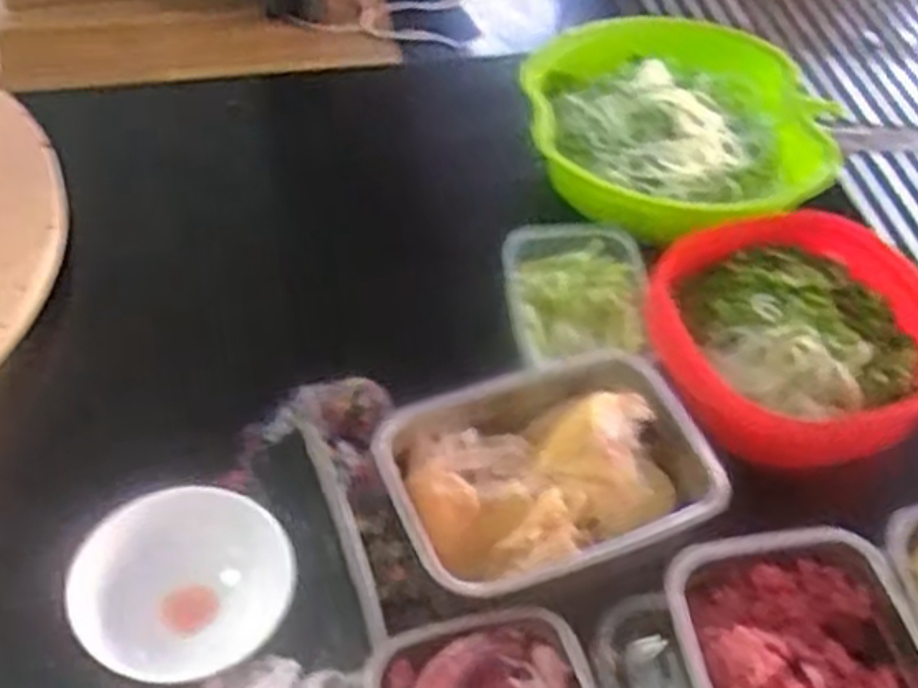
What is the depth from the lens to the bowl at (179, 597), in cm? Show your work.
Opposite edges: (63, 589), (296, 589)
Actual span parallel to the image plane ~ 15.3 cm
Span in the image = 296 - 63 = 233 px
Focal length ~ 1060 px
Depth = focal length * actual span / span in the image = 1060 * 15.3 / 233 = 69.6 cm
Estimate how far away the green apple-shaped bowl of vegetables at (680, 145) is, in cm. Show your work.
Opposite edges: (529, 114), (842, 114)
Actual span parallel to the image plane ~ 28.6 cm
Span in the image = 842 - 529 = 313 px
Depth = focal length * actual span / span in the image = 1060 * 28.6 / 313 = 96.9 cm
